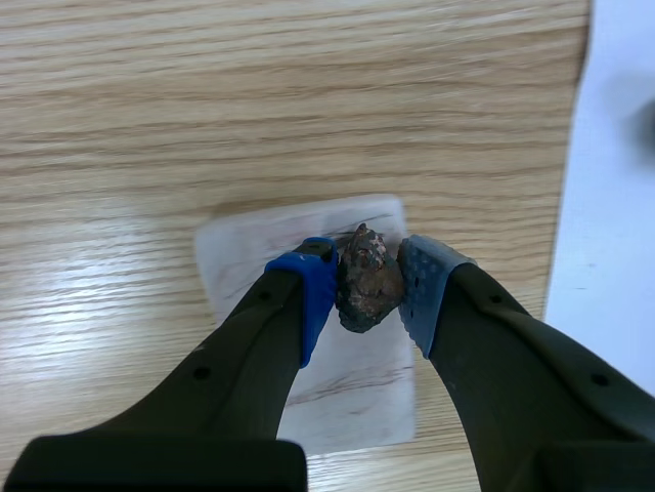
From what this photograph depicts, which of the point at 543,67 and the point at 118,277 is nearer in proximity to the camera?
the point at 543,67

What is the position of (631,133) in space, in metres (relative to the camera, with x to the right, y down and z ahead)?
(0.091, -0.036, 0.120)

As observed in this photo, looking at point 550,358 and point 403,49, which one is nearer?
point 550,358

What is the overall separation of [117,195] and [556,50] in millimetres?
134

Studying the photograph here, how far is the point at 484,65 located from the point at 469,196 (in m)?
0.038

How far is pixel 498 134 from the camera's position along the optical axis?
0.119m

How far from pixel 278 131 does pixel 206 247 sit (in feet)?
0.132

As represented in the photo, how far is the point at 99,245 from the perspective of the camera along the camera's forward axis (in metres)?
0.130

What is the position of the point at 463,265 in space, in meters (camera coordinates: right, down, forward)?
(0.038, 0.004, 0.117)

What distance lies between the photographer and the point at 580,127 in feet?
0.389

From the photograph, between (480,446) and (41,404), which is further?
(41,404)

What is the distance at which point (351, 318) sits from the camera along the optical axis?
141 millimetres

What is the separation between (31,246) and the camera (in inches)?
5.10

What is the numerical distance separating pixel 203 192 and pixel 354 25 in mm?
64

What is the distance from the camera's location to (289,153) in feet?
0.392

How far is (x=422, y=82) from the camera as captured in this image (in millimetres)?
112

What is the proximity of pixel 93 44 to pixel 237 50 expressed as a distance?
38 mm

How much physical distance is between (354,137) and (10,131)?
9.9 centimetres

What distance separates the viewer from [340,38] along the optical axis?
0.106 meters

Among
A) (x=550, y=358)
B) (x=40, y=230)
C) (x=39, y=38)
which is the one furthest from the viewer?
(x=40, y=230)

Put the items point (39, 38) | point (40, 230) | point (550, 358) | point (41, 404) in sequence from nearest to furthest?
point (550, 358) < point (39, 38) < point (40, 230) < point (41, 404)

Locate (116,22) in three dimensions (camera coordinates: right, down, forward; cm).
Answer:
(-5.6, -6.0, 10.3)

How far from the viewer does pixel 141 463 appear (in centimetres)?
5.0
